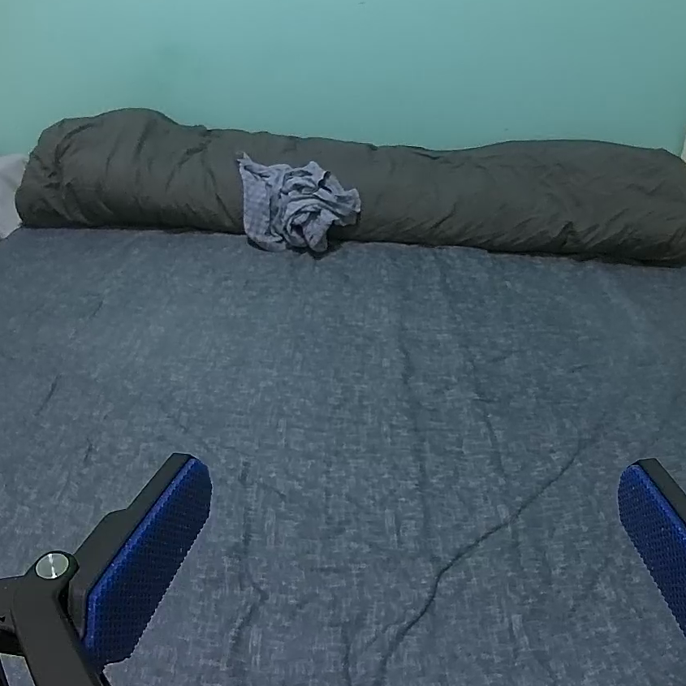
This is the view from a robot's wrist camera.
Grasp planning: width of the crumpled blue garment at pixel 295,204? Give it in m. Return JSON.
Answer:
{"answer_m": 0.258}
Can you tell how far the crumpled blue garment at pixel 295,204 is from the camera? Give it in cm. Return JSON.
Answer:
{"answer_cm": 102.1}
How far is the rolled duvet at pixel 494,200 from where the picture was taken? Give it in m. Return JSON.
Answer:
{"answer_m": 1.150}
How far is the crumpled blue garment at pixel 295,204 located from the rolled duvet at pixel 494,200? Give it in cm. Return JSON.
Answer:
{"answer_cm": 45.5}
